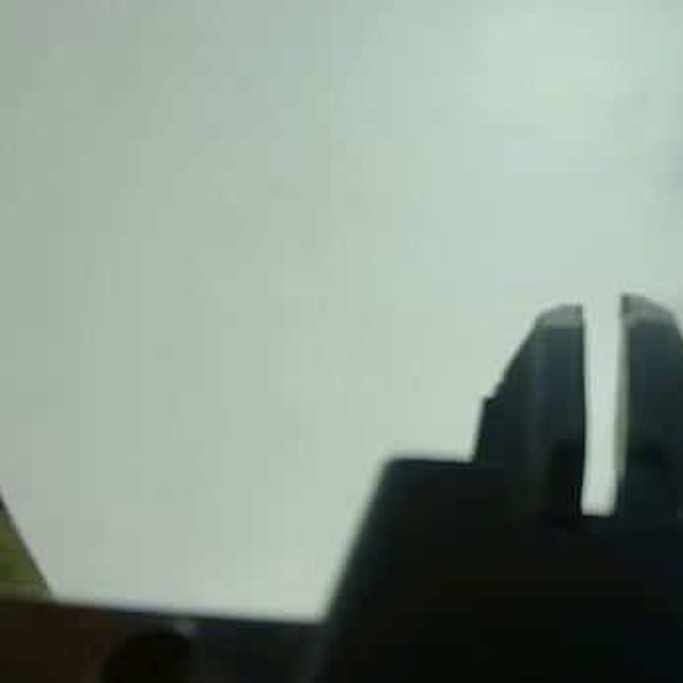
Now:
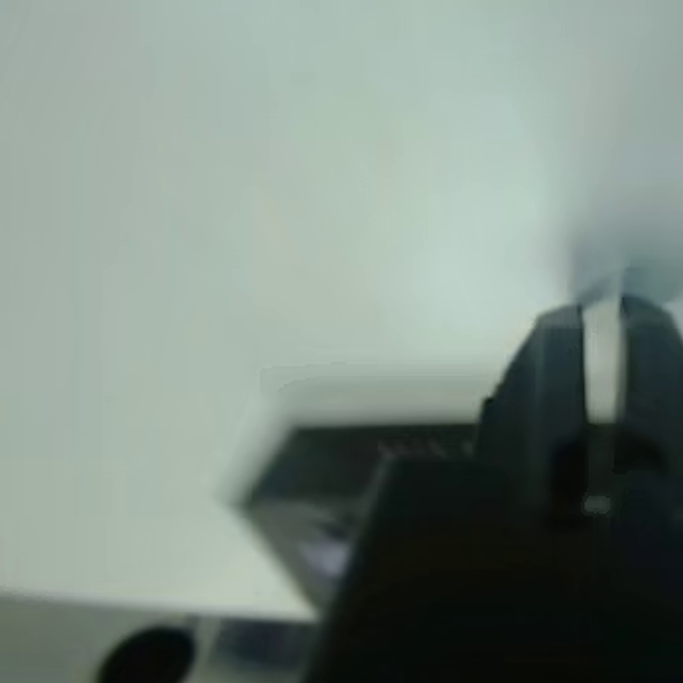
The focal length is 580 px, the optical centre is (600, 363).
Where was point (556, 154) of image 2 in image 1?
out of view
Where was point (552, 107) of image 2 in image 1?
out of view
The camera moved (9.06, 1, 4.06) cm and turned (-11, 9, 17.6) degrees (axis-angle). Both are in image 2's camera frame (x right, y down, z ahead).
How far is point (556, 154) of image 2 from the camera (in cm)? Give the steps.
In image 1: out of view, so can't triangulate
Depth ≈ 10.7 cm
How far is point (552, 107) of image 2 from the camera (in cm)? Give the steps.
In image 1: out of view, so can't triangulate
Depth ≈ 10.1 cm
